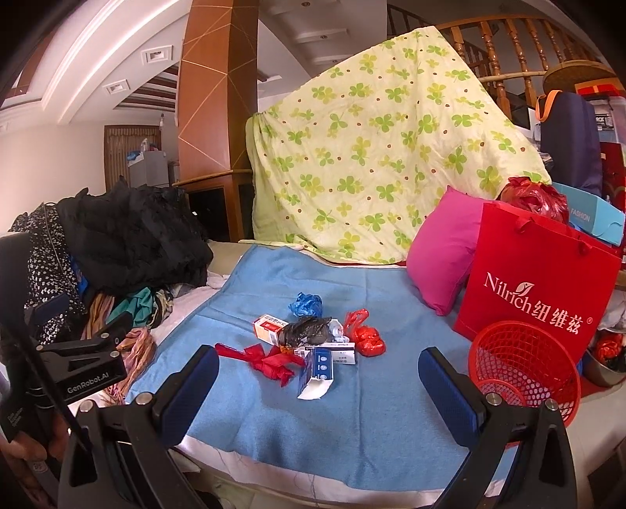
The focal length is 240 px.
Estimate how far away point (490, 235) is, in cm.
38.7
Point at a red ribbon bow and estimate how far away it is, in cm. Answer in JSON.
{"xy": [270, 362], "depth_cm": 45.1}
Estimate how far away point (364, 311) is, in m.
0.53
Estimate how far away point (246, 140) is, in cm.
118.0
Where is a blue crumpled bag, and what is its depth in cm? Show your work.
Pixel: (306, 304)
Endpoints: (288, 306), (322, 304)
Size in the image = √((322 − 288)² + (306 − 304)²) = 34 px
Physical size ≈ 9.0 cm
Distance from the camera = focal length × physical size / size in the image = 240 × 9.0 / 34 = 63.5 cm
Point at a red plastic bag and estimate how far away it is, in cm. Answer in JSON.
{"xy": [366, 333], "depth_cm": 50.1}
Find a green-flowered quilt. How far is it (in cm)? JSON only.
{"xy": [376, 157], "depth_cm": 107.8}
